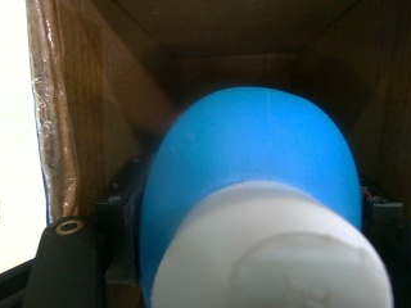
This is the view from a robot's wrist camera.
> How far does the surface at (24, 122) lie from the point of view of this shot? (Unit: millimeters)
260 millimeters
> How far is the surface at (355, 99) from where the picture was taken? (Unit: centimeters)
10.8 centimeters
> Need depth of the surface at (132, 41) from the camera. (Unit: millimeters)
118 millimeters
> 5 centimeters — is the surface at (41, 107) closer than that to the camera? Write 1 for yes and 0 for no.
0
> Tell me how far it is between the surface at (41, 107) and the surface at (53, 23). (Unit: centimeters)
2.0 centimeters
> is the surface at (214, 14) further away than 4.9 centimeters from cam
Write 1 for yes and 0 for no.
1
